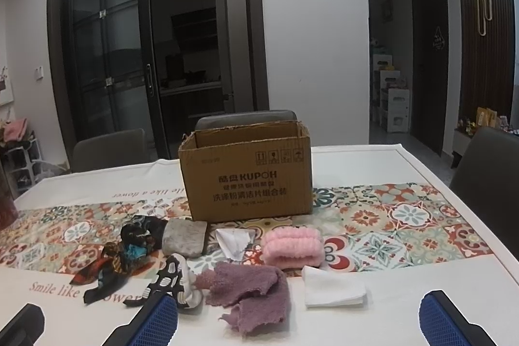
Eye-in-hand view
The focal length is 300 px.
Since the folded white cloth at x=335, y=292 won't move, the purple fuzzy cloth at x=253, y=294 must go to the right in the image to meet it.
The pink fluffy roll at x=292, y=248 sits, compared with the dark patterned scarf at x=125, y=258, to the right in the photo.
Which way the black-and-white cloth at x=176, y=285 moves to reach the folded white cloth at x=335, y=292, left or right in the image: right.
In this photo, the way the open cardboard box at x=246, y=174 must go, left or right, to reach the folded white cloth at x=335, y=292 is right.
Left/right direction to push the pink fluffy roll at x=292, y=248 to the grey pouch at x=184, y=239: left.
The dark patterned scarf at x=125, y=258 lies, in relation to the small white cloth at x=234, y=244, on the left side of it in the image.
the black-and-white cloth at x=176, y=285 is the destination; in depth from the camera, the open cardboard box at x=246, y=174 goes closer
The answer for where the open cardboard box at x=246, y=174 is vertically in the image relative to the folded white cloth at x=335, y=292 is up.
